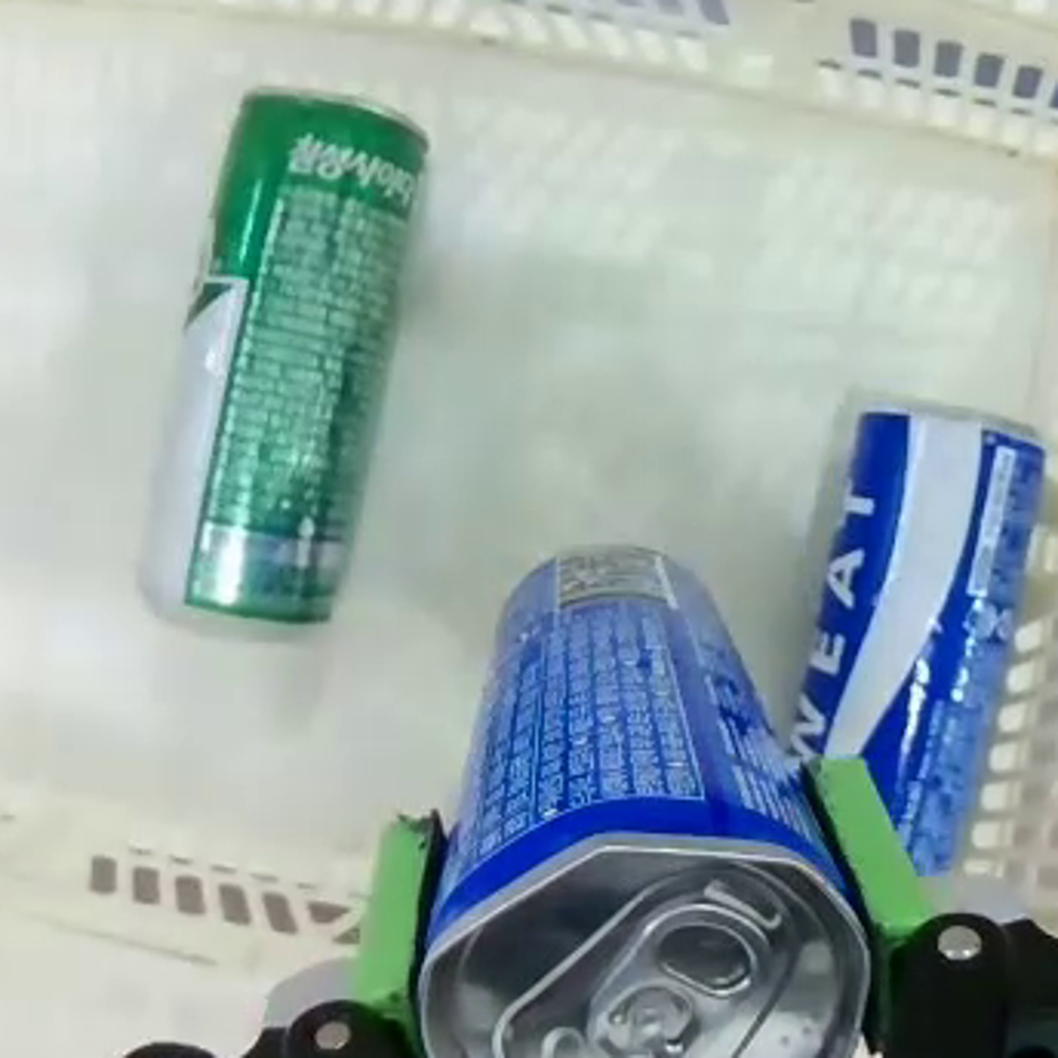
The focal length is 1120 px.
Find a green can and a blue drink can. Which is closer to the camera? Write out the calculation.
Green can: pixel (287, 395), depth: about 25.8 cm
Blue drink can: pixel (638, 847), depth: about 10.0 cm
Depths: 10.0 < 25.8
Answer: blue drink can
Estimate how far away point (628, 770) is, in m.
0.116
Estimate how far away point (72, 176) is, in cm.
30.0
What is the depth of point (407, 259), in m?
0.306
